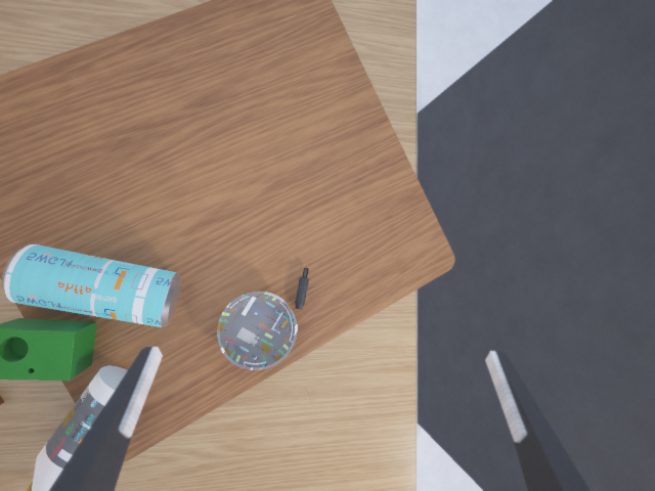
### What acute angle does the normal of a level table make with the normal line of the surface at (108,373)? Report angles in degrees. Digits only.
90

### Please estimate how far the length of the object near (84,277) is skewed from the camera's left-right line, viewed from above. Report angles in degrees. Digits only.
13

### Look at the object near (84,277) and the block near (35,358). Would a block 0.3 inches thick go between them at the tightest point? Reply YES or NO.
YES

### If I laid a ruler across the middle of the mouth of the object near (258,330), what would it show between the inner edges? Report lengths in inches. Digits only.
3.0

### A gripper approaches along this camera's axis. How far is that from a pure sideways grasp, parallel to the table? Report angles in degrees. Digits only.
78

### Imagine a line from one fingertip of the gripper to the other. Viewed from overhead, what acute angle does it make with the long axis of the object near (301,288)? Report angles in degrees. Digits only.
80

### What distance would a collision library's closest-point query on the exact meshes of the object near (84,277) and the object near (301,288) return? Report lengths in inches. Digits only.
4.6

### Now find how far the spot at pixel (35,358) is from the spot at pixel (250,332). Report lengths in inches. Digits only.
7.2

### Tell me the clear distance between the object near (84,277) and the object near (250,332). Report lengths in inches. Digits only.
1.7

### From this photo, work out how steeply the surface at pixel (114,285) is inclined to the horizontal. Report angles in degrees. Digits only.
16

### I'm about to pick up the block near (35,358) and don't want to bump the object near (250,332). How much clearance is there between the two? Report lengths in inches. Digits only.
4.6

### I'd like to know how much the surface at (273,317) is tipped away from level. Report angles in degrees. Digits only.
0

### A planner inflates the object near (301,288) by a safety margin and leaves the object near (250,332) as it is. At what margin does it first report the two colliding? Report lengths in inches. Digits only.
0.4

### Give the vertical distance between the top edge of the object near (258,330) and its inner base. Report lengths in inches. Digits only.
0.6

